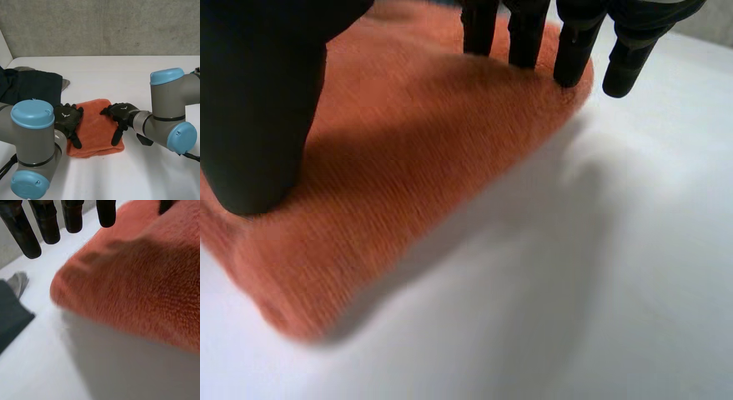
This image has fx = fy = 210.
**Question:** How far into the scene is the point at x=86, y=330, counting from the camera? Tell me briefly.
**Answer:** 20.7 centimetres from the camera.

**Question:** Need depth of the point at x=88, y=343 from the camera. Tell me briefly.
**Answer:** 19.1 centimetres.

**Question:** Compared with the point at x=12, y=378, is the point at x=29, y=317 farther from the camera?
**Answer:** Yes

**Question:** What is the depth value of the point at x=87, y=200? Tell me briefly.
**Answer:** 68.4 centimetres, roughly.

**Question:** How far does the camera sit from the point at x=78, y=387? Tell me briefly.
**Answer:** That's 16.0 centimetres.

